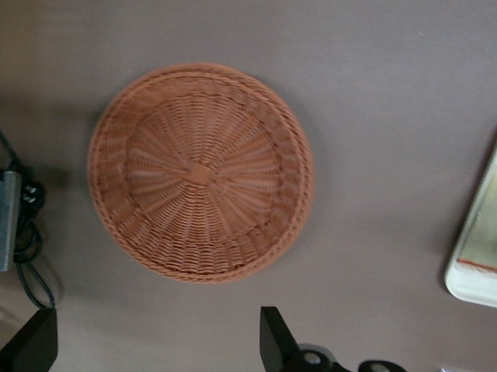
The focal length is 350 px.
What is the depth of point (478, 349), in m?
0.515
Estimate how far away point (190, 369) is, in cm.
59.7
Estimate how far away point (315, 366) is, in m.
0.107
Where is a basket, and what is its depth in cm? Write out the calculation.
Location: (201, 165)
Opposite edges: (88, 173), (313, 173)
Span in the image = 313 - 88 = 225 px
Physical span: about 29.3 cm
Depth = focal length * physical span / span in the image = 350 * 29.3 / 225 = 45.6 cm
